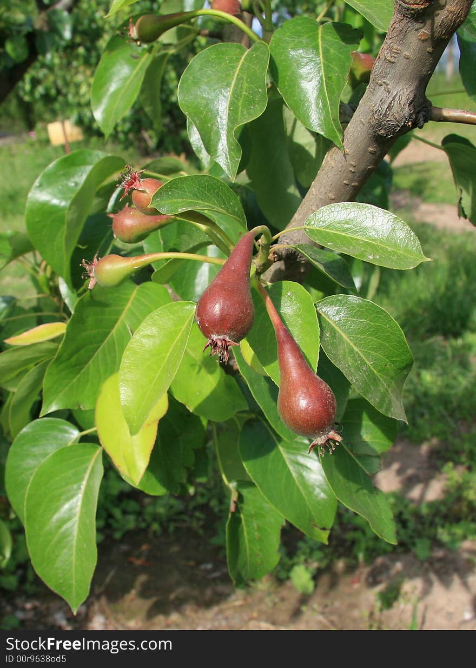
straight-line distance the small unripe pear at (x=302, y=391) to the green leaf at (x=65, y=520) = 14 cm
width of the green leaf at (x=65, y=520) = 3 cm
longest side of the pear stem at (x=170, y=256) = 3 cm
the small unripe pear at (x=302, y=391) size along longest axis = 5 cm
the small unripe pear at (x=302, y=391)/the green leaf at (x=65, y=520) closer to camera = The small unripe pear
